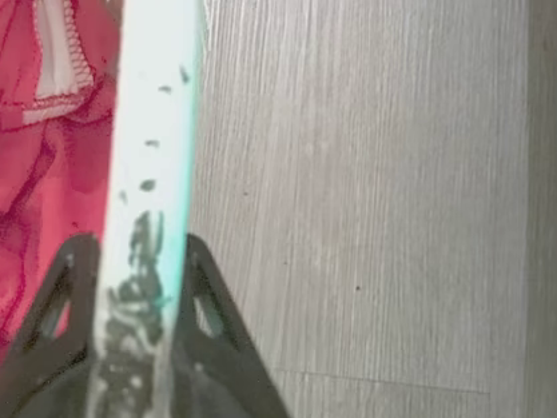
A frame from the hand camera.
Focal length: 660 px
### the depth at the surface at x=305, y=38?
The camera is 47.6 cm from the surface at x=305, y=38.

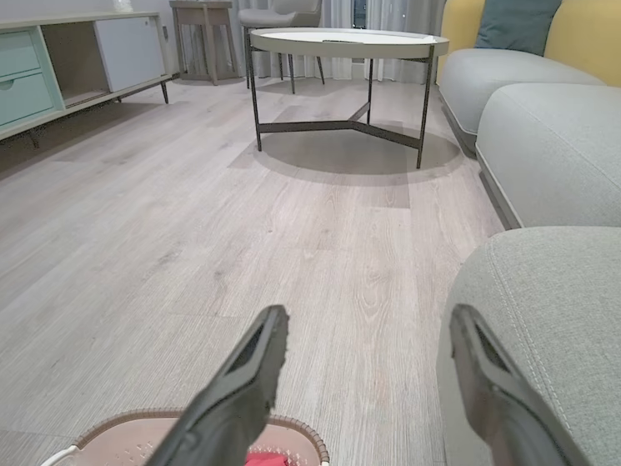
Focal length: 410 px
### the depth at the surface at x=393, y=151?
The camera is 186.5 cm from the surface at x=393, y=151.

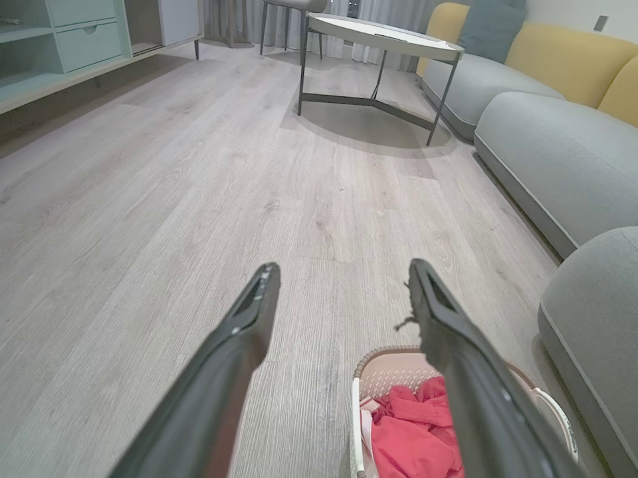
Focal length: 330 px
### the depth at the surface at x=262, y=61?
The camera is 263.8 cm from the surface at x=262, y=61.

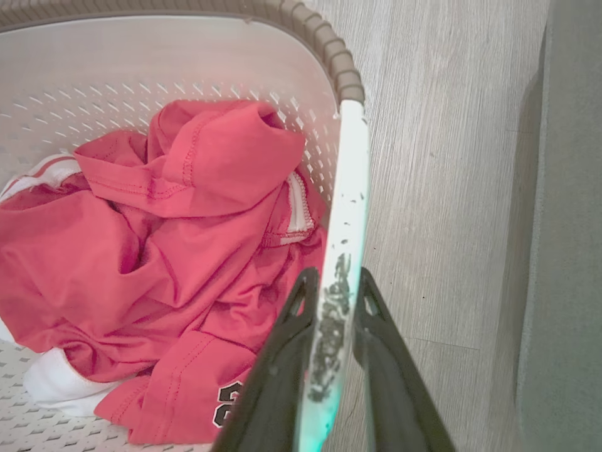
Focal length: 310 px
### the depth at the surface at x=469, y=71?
The camera is 44.5 cm from the surface at x=469, y=71.

